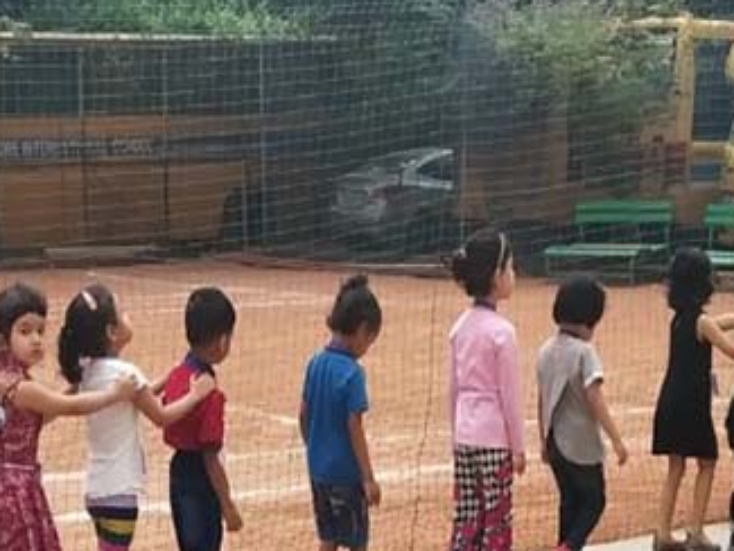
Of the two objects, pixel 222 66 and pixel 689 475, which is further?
pixel 222 66

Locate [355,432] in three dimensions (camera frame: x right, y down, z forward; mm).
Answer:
(-34, 461, 4739)

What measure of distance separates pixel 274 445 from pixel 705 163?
9753 mm

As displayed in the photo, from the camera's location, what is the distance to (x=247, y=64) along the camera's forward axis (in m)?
11.9

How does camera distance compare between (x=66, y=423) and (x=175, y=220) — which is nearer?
(x=66, y=423)

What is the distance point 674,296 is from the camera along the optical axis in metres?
5.84

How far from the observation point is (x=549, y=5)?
1552 cm

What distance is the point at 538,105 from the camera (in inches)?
618

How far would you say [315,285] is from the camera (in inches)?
599

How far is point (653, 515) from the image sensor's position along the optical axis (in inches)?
266

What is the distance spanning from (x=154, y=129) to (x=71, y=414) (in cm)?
952

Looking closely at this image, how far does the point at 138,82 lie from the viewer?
477 inches

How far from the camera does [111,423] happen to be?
441 cm

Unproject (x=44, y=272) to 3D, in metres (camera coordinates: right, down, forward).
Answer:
(-3.13, -0.03, 15.56)

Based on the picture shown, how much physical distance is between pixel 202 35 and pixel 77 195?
3925mm

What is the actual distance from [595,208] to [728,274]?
1617 millimetres

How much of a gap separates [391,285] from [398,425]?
598 centimetres

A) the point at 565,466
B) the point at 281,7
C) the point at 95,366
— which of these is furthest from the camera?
the point at 281,7

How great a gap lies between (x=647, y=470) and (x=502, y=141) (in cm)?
747

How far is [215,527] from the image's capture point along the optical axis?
4620mm

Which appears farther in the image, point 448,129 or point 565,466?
point 448,129

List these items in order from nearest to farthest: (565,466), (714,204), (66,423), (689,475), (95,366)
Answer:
1. (95,366)
2. (565,466)
3. (689,475)
4. (66,423)
5. (714,204)

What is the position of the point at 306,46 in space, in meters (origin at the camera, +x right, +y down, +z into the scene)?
(-0.46, -1.73, 12.16)
